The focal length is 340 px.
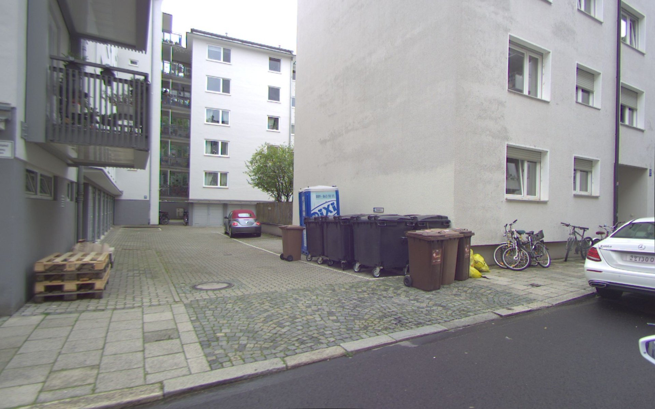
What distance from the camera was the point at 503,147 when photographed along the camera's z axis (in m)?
9.06

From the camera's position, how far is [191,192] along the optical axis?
30.0 meters

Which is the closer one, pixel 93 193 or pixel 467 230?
pixel 467 230

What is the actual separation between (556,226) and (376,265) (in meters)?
6.72

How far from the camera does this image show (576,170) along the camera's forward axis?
11.7m

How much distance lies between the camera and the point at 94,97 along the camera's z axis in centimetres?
491

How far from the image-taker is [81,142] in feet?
16.0

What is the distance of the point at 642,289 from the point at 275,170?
59.1 feet

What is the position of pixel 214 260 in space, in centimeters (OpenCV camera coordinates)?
(-349, 155, 1010)

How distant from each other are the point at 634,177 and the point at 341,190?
11.8m

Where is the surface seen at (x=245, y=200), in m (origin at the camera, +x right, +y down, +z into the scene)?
(-7.94, -0.57, 31.43)

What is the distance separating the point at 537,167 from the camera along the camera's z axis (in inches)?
399

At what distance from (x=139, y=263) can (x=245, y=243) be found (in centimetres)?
682

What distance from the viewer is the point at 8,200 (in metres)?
4.25

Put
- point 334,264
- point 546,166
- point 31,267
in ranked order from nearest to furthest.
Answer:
point 31,267
point 334,264
point 546,166

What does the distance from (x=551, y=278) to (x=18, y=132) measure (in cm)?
959

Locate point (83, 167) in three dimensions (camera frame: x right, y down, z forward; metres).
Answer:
(-6.58, -1.02, 8.96)

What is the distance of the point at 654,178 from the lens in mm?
14439

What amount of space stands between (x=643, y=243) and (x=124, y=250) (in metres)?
12.6

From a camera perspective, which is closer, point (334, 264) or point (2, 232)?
point (2, 232)

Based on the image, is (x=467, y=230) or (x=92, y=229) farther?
(x=92, y=229)

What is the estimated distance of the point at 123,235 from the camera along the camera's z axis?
16.9 m

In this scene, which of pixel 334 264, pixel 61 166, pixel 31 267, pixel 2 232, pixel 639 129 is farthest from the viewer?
pixel 639 129
